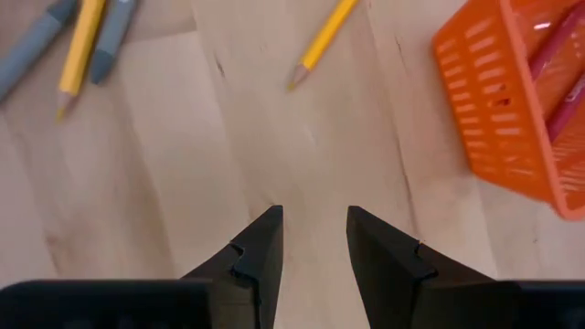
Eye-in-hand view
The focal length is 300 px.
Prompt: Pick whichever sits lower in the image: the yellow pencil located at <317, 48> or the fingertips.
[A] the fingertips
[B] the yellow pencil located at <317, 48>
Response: A

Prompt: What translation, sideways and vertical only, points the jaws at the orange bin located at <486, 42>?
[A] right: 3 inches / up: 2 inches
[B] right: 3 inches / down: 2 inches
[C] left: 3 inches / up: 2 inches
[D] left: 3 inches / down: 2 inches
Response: A

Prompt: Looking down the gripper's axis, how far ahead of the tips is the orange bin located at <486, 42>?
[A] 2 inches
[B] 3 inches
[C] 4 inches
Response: A

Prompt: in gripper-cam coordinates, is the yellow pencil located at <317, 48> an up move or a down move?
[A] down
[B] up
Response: B

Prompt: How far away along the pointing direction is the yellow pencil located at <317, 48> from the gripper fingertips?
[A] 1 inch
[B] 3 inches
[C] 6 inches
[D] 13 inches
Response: B

